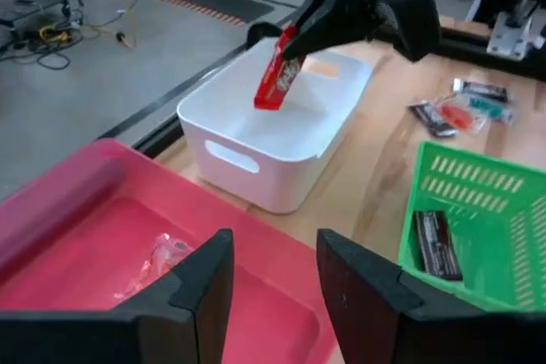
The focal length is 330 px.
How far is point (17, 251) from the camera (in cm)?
27.4
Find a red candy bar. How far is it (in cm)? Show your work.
Location: (282, 70)
Edge pixels: (269, 64), (296, 75)
Apparent size = sqrt((296 - 269)**2 + (75 - 64)**2) = 29 px
Actual size ~ 3.0 cm
Distance = focal length * actual size / apparent size = 330 * 3.0 / 29 = 34.1 cm
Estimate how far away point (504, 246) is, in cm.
29.6
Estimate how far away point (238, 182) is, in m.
0.32
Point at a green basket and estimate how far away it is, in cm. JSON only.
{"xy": [498, 198], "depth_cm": 30.8}
